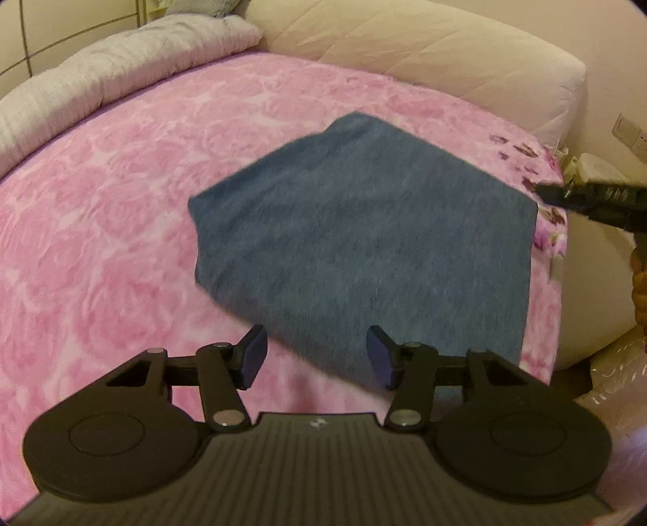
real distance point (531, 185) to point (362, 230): 0.351 m
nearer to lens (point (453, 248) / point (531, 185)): Point (453, 248)
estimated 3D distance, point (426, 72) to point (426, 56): 0.045 m
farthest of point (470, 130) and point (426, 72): Point (426, 72)
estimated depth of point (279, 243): 0.223 m
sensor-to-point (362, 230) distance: 0.234 m
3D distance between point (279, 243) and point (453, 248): 0.142 m
